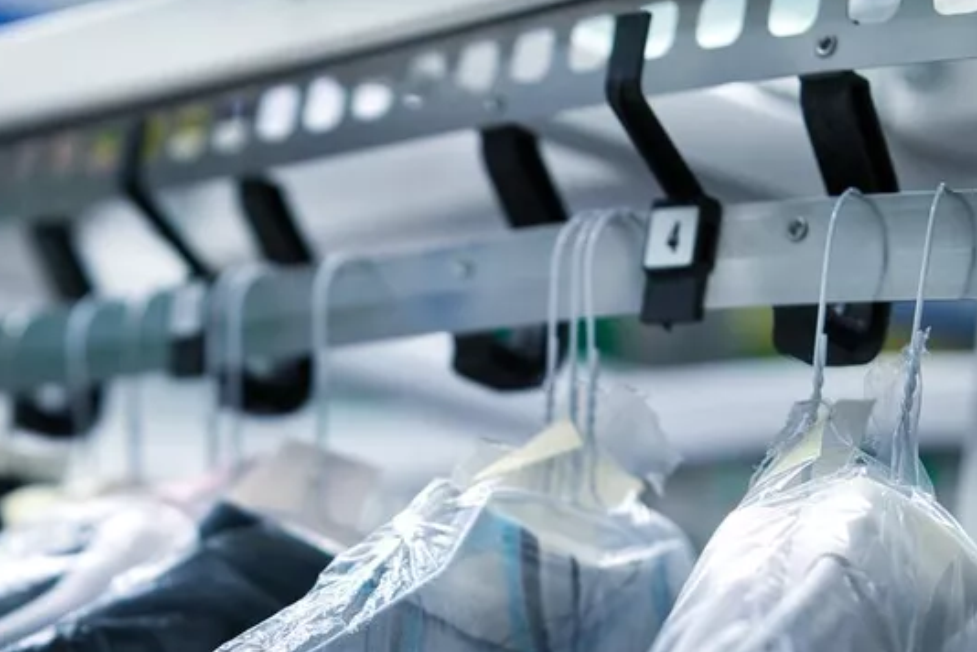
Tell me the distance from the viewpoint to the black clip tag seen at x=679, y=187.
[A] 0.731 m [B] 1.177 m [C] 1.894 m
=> [B]
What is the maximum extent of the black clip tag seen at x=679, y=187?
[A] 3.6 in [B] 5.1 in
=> [B]
